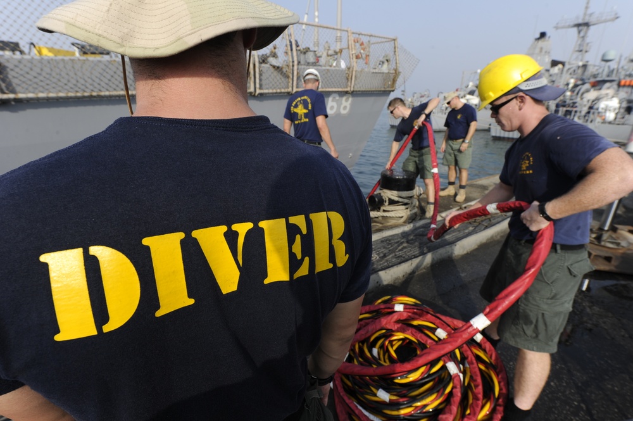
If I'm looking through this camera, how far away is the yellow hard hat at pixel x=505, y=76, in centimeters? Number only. 154
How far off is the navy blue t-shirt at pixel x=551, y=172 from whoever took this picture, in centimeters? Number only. 145
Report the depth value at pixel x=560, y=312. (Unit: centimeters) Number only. 150
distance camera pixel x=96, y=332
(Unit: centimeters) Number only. 74
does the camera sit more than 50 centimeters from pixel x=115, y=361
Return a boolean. True
